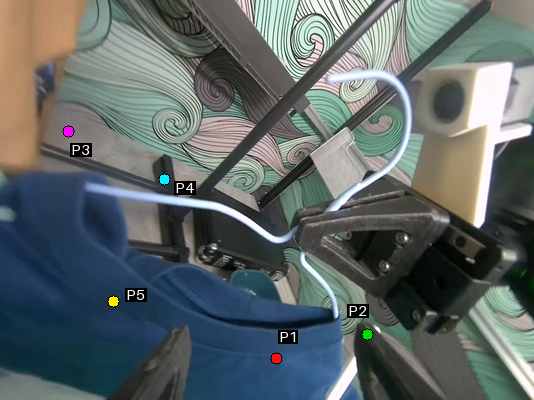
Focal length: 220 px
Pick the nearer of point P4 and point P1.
point P1

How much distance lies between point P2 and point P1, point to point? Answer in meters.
0.100

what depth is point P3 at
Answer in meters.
0.466

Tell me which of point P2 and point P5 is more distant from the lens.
point P5

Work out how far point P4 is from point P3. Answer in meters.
0.195

